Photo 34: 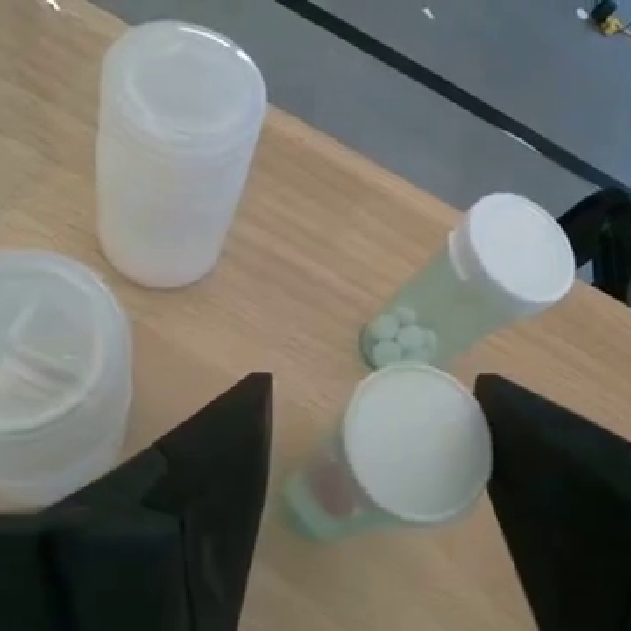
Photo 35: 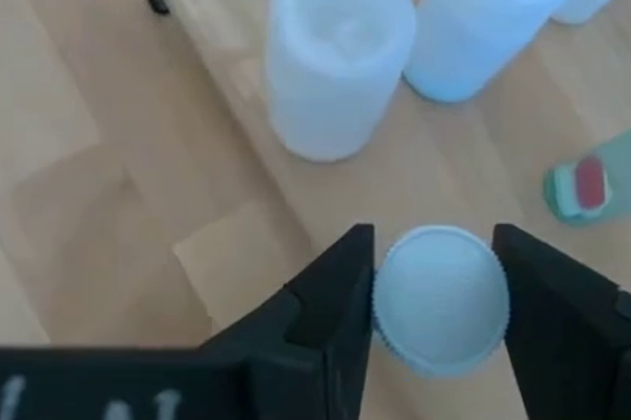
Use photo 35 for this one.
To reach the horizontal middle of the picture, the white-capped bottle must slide left.
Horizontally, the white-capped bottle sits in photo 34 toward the left.
